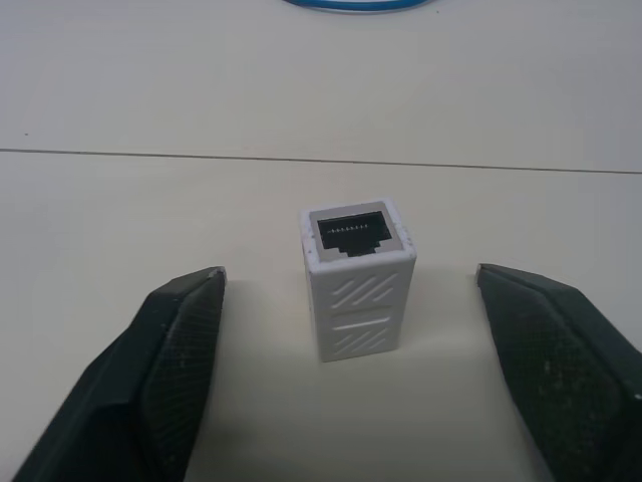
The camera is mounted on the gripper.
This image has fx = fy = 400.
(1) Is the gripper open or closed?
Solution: The gripper is open, with its two fingers well apart.
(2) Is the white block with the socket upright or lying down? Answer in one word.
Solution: Upright
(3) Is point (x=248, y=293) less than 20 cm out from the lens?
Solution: Yep
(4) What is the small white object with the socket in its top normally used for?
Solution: It is normally used for joining network cables that plug into it.
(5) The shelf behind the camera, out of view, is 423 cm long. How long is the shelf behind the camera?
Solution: 423 cm
